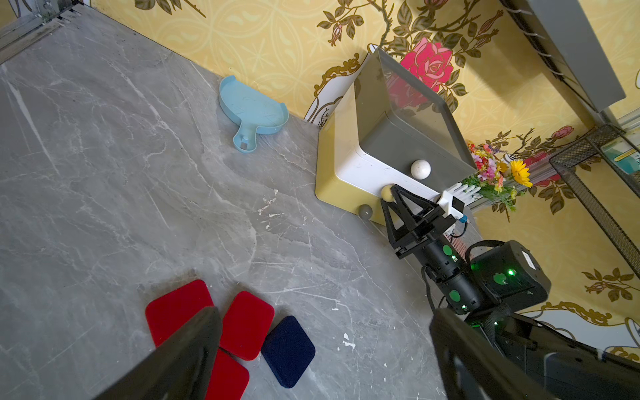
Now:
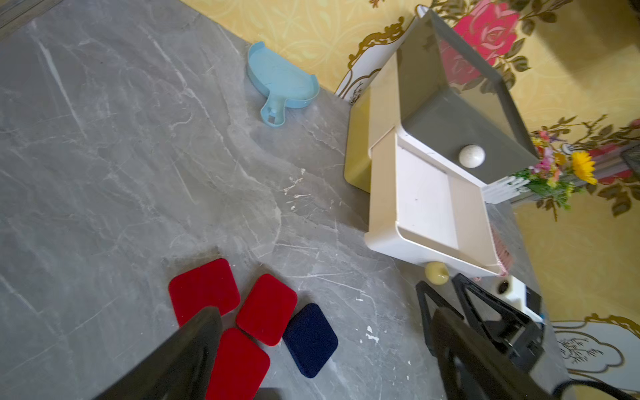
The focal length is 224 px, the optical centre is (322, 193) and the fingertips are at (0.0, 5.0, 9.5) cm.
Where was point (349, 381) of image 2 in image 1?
[328, 389]
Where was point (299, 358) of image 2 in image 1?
[277, 370]
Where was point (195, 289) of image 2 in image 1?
[172, 312]
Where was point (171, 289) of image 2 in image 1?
[148, 314]
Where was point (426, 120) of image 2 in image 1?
[379, 141]
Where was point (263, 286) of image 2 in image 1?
[241, 303]
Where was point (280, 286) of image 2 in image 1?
[257, 302]
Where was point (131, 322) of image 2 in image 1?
[106, 350]
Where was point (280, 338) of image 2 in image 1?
[258, 352]
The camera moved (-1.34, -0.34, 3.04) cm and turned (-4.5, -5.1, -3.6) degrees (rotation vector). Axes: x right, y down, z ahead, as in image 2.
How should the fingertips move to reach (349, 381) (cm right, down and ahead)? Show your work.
In image 1: (328, 389)
Lens distortion: small
Without the rotation = (328, 389) rotated by (4.5, 5.1, 3.6) degrees = (336, 361)
Parallax in y = 361 - 381 = -20 px
Pixels from centre = 361 - 193 = 168 px
Depth = (focal length * move down - pixels from centre * move ahead) / parallax = (224 * (-0.34) - 168 * 3.04) / (-20) = (-76.16 - 510.72) / (-20) = -586.88 / (-20) = 29.3 cm
Right of the camera ~ 3.6 cm
Down from the camera ~ 23.0 cm
From the fingertips = (right, down, depth) - fingertips = (3.6, 23.0, 29.3) - (0.0, 5.0, 9.5) = (3.6, 18.0, 19.8) cm
Between the fingers? no
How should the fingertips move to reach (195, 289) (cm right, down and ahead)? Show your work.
In image 1: (172, 312)
Lens distortion: small, but non-square pixels can throw off triangulation
Estimated depth ~ 22.7 cm
Right of the camera ~ -12.9 cm
Down from the camera ~ 9.1 cm
From the fingertips = (right, down, depth) - fingertips = (-12.9, 9.1, 22.7) - (0.0, 5.0, 9.5) = (-12.9, 4.1, 13.2) cm
Between the fingers? no
